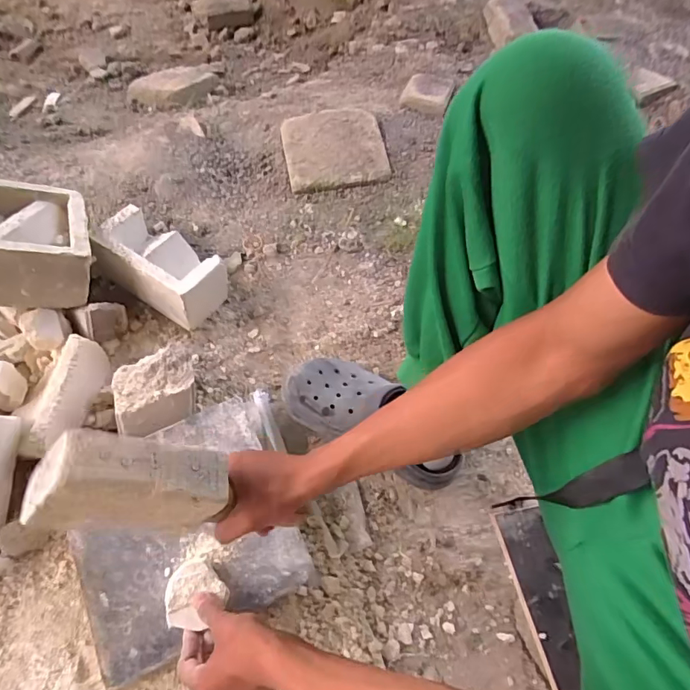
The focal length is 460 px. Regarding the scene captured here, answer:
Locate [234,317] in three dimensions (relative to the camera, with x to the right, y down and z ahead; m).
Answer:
(-0.194, -0.047, 0.797)

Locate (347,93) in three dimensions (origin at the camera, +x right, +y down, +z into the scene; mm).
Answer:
(4, -615, 1138)

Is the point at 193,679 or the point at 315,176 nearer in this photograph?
the point at 193,679

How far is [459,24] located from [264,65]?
0.594m

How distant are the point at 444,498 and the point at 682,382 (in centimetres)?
43.2

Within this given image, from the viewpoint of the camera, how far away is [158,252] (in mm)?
714

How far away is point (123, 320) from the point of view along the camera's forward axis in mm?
722

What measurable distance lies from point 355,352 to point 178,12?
1588mm

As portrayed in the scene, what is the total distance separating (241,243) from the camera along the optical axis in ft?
2.785

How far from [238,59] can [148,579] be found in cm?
154.1

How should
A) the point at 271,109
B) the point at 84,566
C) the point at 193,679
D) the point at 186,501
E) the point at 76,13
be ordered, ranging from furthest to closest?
the point at 76,13 → the point at 271,109 → the point at 84,566 → the point at 193,679 → the point at 186,501

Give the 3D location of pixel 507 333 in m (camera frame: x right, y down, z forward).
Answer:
(0.126, -0.009, 0.372)

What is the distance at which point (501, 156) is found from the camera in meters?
0.351

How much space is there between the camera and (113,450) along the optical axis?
0.354 m

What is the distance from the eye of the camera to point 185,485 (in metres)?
0.379

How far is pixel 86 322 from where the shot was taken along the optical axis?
68.1cm

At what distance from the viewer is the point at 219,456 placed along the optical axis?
409mm

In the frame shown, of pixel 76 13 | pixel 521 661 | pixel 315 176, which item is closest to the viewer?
pixel 521 661

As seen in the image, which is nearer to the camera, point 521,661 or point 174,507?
point 174,507

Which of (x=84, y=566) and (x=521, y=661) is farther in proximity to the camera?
(x=521, y=661)

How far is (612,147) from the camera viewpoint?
334mm

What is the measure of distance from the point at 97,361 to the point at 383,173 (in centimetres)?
62.5

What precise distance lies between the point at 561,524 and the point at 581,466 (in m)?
0.053
